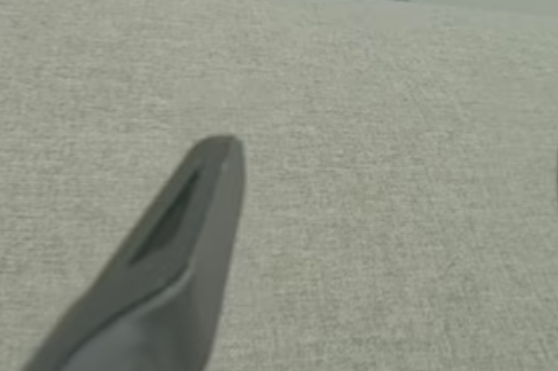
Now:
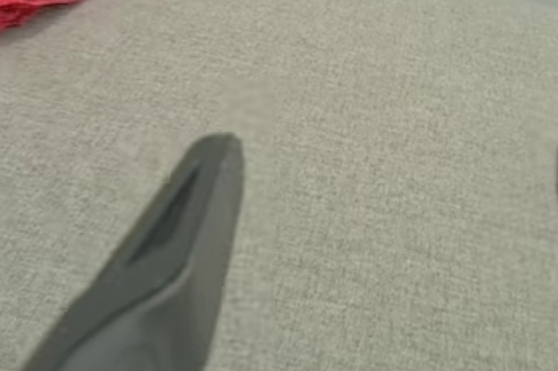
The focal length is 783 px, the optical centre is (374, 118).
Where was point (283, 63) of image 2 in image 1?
out of view
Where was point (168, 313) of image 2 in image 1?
on the gripper
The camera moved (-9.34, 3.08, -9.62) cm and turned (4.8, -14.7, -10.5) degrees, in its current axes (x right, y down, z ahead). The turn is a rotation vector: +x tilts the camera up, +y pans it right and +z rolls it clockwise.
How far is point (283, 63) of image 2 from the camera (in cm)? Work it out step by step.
Same point in image 1: out of view, so can't triangulate
Depth ≈ 34.3 cm
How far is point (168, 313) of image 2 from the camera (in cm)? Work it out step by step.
Same point in image 1: it moves with the camera, so can't triangulate
Depth ≈ 7.8 cm
